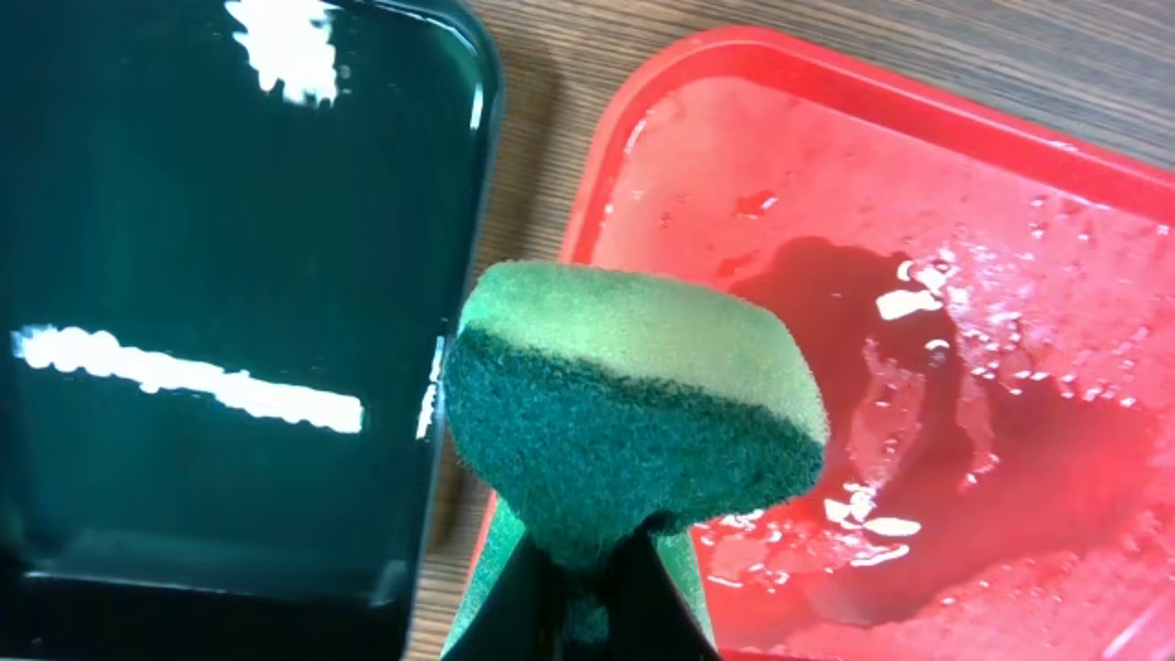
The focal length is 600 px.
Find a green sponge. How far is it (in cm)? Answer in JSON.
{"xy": [637, 421], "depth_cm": 7.5}
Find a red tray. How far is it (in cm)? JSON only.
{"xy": [944, 237], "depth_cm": 23.5}
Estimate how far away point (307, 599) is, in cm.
27.7
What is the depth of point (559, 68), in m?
0.200
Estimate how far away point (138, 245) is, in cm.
20.7
